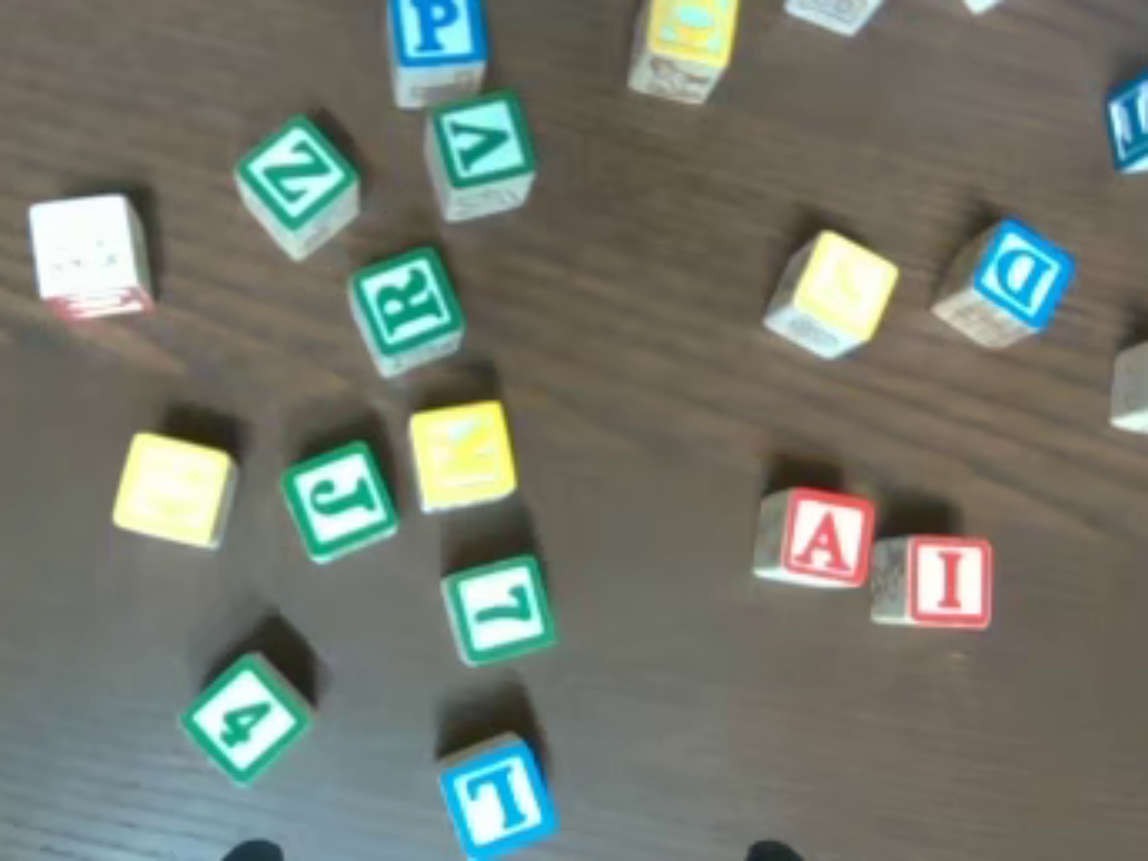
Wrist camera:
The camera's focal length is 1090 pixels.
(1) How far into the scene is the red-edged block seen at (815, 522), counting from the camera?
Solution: Around 14.3 inches.
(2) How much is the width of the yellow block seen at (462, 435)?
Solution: Around 1.2 inches.
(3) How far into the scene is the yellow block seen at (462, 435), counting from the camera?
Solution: Around 13.9 inches.
